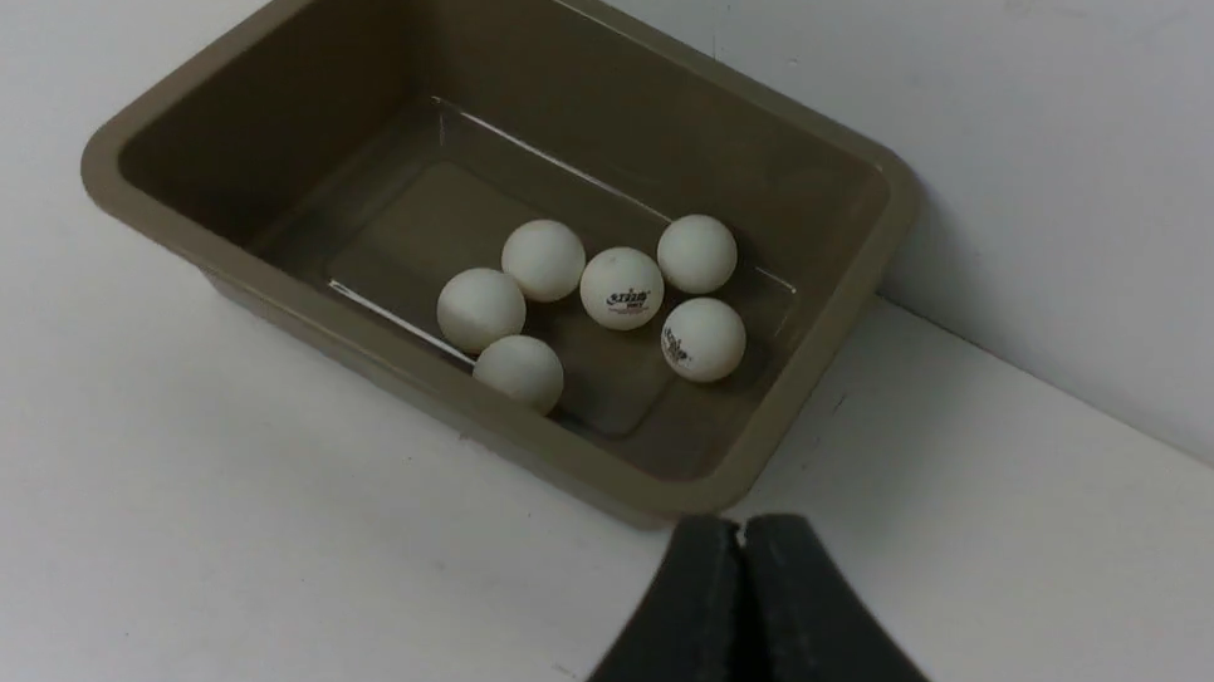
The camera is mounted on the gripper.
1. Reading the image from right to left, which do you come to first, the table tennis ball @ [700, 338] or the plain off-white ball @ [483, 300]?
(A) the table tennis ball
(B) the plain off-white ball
A
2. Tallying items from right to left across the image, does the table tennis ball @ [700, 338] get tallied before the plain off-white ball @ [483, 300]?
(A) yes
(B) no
A
